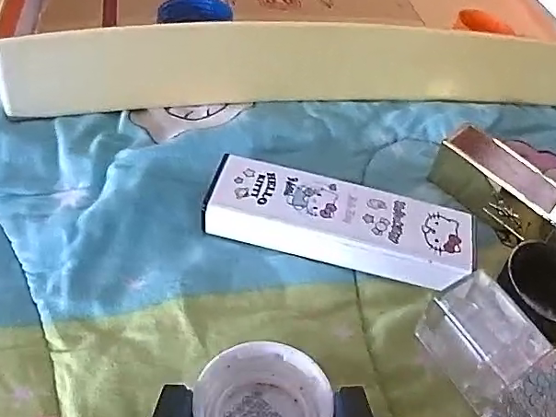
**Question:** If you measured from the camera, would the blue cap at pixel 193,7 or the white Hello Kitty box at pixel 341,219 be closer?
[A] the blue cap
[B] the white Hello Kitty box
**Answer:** [B] the white Hello Kitty box

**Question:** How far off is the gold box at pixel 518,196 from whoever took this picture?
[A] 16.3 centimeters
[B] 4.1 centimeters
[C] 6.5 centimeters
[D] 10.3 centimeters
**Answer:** [A] 16.3 centimeters

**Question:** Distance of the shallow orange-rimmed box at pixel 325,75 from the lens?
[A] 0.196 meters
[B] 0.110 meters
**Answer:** [A] 0.196 meters

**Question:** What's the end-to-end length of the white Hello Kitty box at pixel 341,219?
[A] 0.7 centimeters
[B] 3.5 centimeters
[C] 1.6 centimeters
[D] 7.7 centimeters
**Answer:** [D] 7.7 centimeters

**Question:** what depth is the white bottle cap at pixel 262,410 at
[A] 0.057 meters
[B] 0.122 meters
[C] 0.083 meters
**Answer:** [B] 0.122 meters

